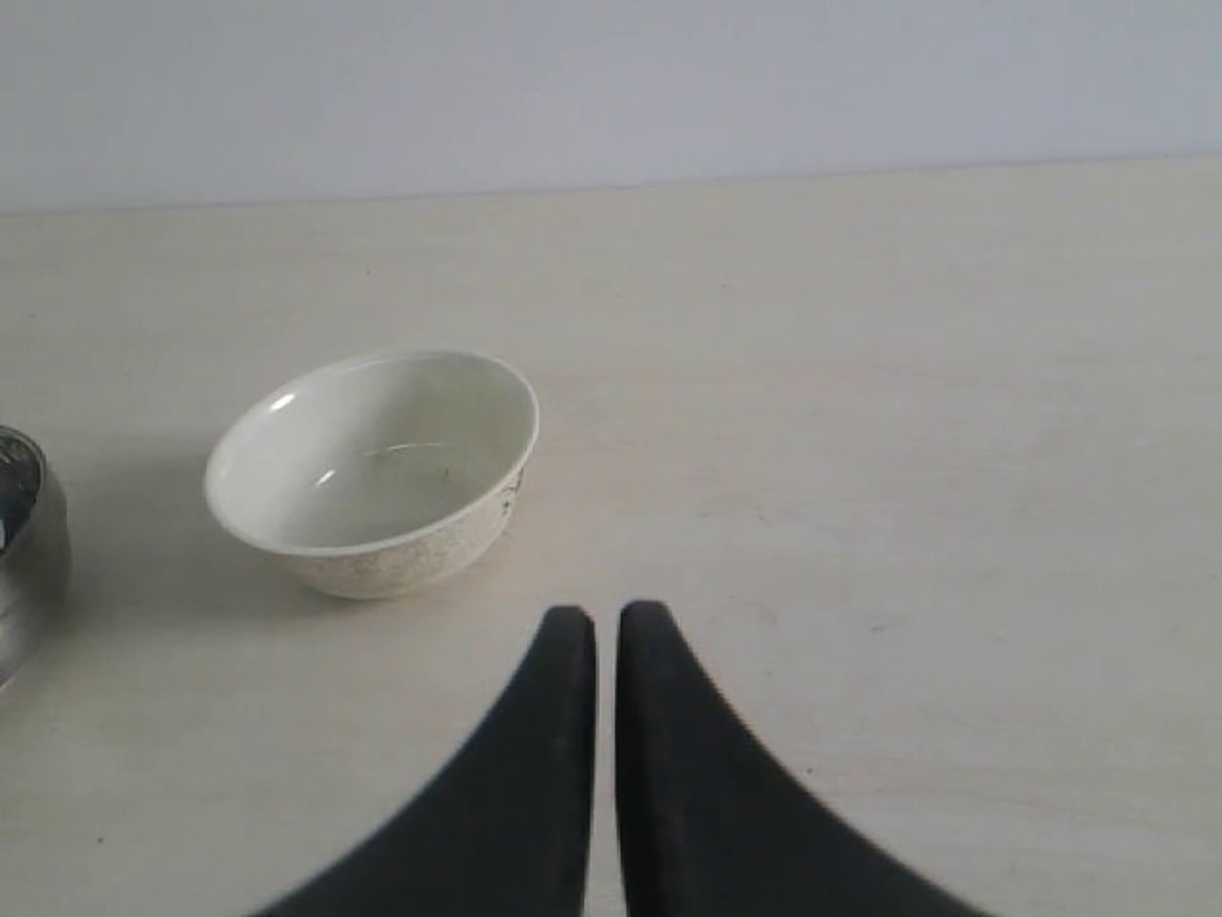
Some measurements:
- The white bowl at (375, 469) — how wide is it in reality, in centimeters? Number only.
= 11.7
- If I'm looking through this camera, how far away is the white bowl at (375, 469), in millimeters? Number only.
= 414
